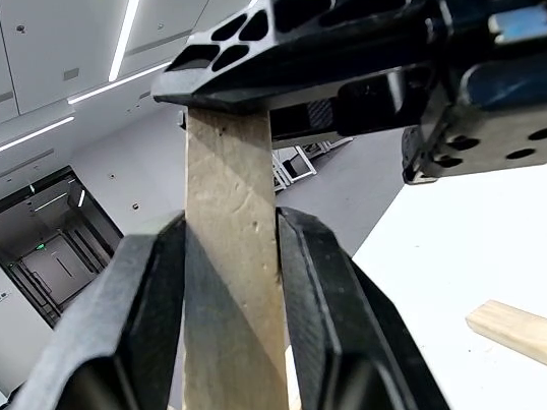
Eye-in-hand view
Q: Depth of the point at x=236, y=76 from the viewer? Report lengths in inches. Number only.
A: 3.7
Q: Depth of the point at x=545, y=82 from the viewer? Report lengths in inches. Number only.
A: 2.9
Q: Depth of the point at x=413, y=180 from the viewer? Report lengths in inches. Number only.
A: 4.7
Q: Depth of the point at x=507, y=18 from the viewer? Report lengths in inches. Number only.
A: 3.0
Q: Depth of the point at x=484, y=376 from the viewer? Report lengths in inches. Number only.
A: 12.7
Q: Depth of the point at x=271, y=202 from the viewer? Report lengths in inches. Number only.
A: 3.7
